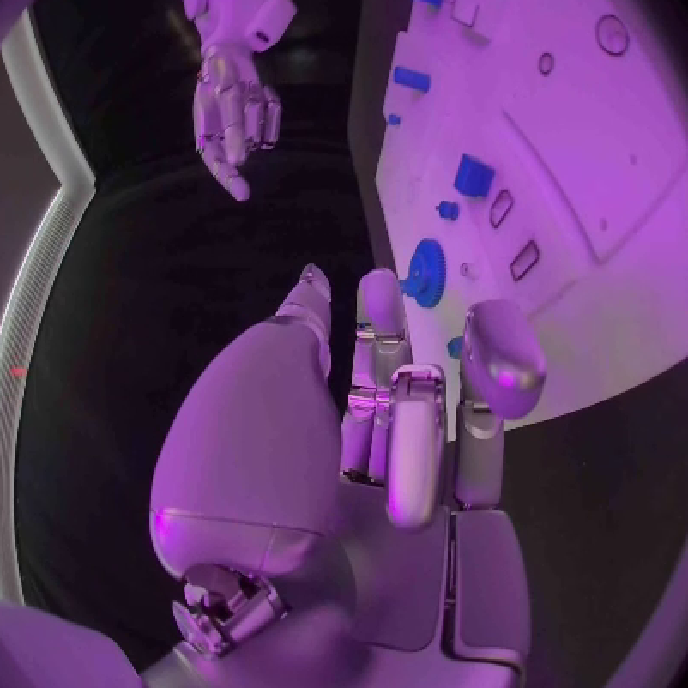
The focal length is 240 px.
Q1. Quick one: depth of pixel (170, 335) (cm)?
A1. Pixel (170, 335) lies at roughly 59.2 centimeters from the camera.

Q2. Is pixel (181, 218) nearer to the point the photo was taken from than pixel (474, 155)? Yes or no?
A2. No

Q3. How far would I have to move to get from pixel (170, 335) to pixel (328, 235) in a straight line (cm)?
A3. distance from pixel (170, 335) to pixel (328, 235) is roughly 56.4 centimeters

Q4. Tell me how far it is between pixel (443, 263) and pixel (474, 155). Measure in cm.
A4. A string stretched from pixel (443, 263) to pixel (474, 155) would measure 8.5 centimeters.

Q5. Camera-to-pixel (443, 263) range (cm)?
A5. From the viewpoint of this photo, pixel (443, 263) is 21.1 centimeters away.

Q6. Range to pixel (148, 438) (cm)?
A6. The distance between the lens and pixel (148, 438) is 48.7 centimeters.

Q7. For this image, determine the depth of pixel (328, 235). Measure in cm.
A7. The distance between the lens and pixel (328, 235) is 73.8 centimeters.

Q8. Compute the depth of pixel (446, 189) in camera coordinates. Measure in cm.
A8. Pixel (446, 189) lies at roughly 19.6 centimeters from the camera.

